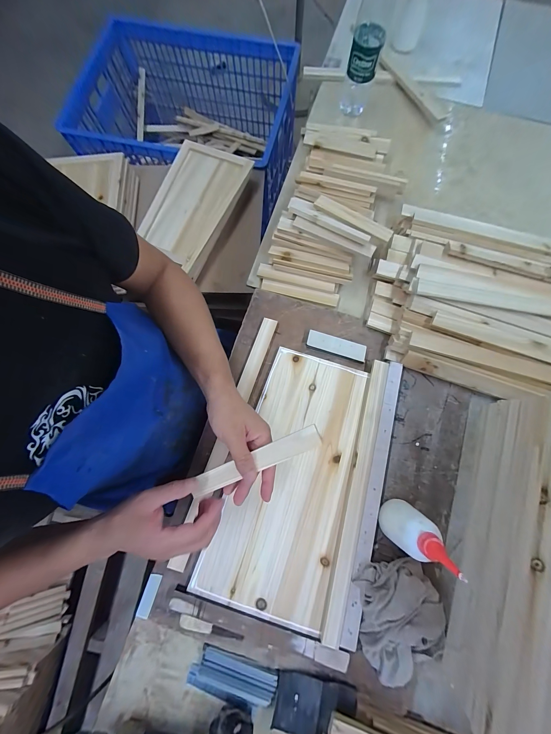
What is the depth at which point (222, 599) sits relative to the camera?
401 millimetres

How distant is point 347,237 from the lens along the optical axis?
0.46 m

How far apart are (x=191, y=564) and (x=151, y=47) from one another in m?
1.96

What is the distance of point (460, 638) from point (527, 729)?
12.7 cm

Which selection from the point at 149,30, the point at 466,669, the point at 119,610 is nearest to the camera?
the point at 466,669

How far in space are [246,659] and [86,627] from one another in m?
0.97

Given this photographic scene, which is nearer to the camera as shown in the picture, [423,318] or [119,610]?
[423,318]

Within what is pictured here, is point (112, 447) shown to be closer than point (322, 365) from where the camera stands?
Yes

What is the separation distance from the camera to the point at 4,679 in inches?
29.46

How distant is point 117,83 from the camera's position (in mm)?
1201

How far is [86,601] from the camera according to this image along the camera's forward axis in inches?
36.69

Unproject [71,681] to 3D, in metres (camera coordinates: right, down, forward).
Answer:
(-0.723, 1.114, 0.902)

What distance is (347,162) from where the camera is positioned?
0.54m

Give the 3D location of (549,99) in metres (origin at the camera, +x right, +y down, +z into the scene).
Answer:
(0.906, -0.884, 0.842)

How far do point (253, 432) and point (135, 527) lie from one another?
0.18 meters

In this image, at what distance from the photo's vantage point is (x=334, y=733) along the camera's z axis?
34.9cm

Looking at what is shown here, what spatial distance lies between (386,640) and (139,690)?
38.7 cm

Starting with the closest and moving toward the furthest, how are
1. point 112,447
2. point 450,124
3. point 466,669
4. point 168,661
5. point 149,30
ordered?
point 112,447
point 466,669
point 168,661
point 450,124
point 149,30

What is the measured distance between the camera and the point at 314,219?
467 millimetres

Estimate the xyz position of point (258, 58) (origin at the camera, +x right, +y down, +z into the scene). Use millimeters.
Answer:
(-73, -1322, 1092)

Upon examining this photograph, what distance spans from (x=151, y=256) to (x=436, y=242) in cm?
50.3

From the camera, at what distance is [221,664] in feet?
1.29
